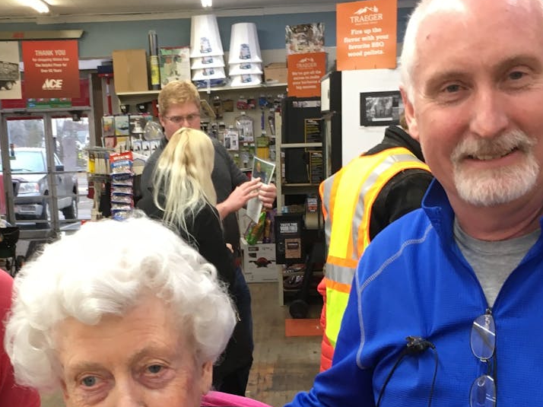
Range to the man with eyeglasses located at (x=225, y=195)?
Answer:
419.3 cm
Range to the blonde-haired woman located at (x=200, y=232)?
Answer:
373.2 cm
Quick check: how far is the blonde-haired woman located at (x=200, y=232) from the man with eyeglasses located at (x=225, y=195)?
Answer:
51.5 cm
